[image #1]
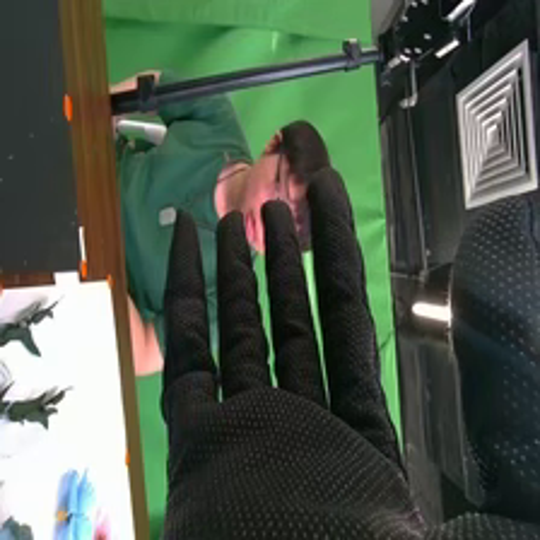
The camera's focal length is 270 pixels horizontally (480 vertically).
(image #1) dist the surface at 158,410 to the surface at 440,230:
2.29 m.
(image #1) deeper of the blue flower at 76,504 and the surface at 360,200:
The surface at 360,200.
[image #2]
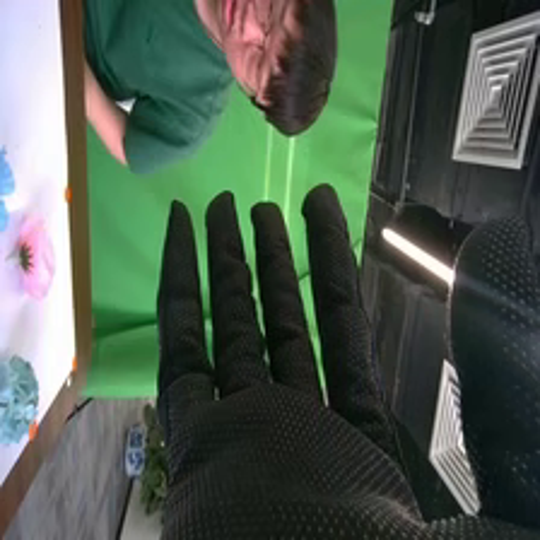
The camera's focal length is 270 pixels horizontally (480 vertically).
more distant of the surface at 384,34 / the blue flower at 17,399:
The surface at 384,34.
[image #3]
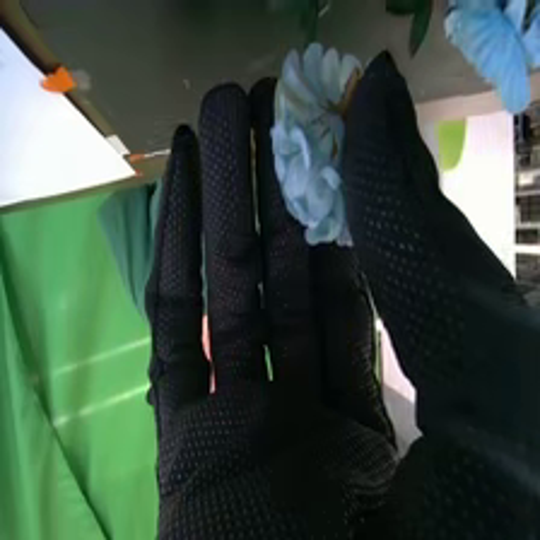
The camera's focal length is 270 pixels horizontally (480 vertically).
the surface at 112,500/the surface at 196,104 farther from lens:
The surface at 112,500.
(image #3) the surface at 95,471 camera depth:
1.16 m.
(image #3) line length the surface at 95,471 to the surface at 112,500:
0.11 m.
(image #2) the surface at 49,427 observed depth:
0.33 m.
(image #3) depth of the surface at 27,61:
0.10 m.
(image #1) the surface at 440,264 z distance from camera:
2.35 m.
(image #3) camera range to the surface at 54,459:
1.11 m.
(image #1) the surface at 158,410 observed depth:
1.35 m.
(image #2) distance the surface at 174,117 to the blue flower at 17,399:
0.63 m.
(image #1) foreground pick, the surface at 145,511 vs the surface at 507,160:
The surface at 145,511.
